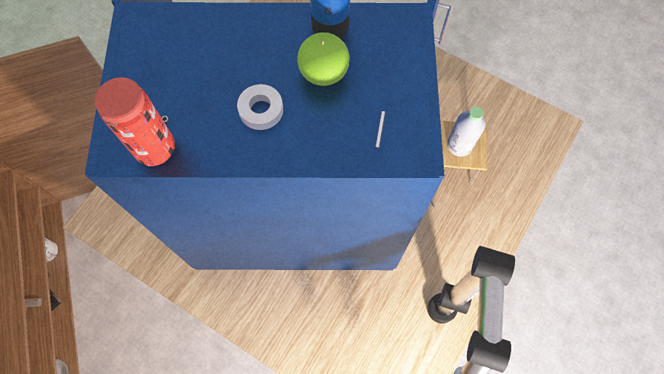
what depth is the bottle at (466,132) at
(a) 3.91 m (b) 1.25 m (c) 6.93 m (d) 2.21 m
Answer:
(b)
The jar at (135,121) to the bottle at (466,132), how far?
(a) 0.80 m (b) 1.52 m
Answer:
(a)
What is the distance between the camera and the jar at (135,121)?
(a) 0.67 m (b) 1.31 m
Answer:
(a)
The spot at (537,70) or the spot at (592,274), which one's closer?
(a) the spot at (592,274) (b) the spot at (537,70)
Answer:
(a)
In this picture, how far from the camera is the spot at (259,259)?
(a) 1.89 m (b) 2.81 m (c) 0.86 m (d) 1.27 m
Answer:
(d)
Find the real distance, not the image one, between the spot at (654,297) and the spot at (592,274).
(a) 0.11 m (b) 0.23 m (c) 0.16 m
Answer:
(b)
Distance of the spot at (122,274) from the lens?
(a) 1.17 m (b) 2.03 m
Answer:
(b)
